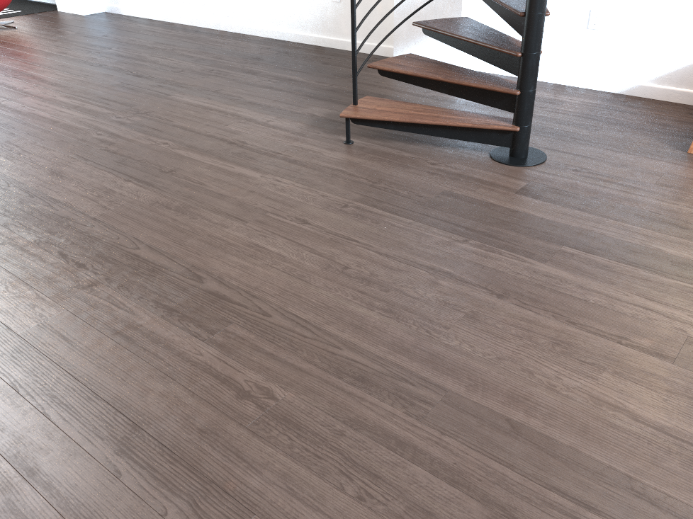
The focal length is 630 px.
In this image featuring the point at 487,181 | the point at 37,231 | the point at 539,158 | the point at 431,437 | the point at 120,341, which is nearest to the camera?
the point at 431,437

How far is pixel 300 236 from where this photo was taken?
107 inches

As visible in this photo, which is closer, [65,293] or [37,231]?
[65,293]

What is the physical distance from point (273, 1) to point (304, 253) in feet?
14.0

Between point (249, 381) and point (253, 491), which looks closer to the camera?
point (253, 491)

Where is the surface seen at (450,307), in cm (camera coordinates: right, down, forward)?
(37, 17, 222)

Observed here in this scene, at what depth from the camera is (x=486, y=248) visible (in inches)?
101

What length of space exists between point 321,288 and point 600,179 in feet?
5.40

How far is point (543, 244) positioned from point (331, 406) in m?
1.25

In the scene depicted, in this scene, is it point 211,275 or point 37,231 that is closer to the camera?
point 211,275

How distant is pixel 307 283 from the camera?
238cm

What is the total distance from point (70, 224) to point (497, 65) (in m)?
2.28

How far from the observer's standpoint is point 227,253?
8.51 ft

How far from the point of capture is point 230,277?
96.0 inches

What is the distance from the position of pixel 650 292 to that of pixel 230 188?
196cm

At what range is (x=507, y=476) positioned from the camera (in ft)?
5.21

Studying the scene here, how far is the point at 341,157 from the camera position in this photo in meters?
3.47

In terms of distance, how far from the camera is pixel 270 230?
2.76m

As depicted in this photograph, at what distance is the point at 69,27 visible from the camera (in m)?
6.97

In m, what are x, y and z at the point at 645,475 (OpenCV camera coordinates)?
(0.75, 0.54, 1.58)

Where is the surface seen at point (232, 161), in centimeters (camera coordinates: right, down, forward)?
(-63, -54, 347)

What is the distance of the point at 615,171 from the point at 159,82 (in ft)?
11.3

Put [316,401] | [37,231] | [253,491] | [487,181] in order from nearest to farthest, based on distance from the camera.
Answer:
[253,491]
[316,401]
[37,231]
[487,181]
